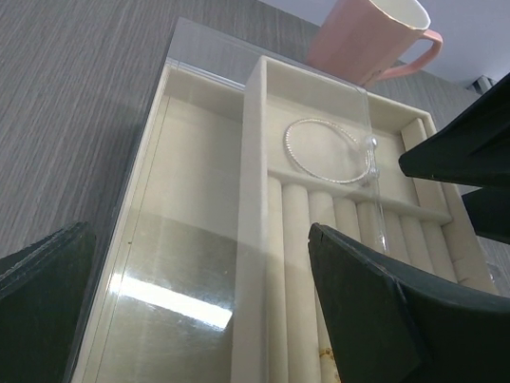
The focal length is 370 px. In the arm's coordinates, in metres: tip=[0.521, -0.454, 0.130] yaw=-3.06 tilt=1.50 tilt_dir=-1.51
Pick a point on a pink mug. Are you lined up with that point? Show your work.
Pink mug: at (375, 20)
Going straight down, the gripper lands at: (151, 308)
Error right in the image ≈ 0.156 m
Error up in the image ≈ 0.231 m
Image right, in the arm's axes = (cos(yaw), sin(yaw)) = (cos(-3.06), sin(-3.06)) = (-0.997, -0.082)
Image up, in the arm's axes = (-sin(yaw), cos(yaw)) = (0.082, -0.997)
Move = error right × image right + error up × image up = 0.156 × (-0.997, -0.082) + 0.231 × (0.082, -0.997) = (-0.137, -0.243) m
Target = tip + move = (0.521, -0.454) + (-0.137, -0.243) = (0.384, -0.697) m
Distance to move = √((-0.137)² + (-0.243)²) = 0.279 m
Lined up (within 0.02 m)? 0.279 ≥ 0.02, so no
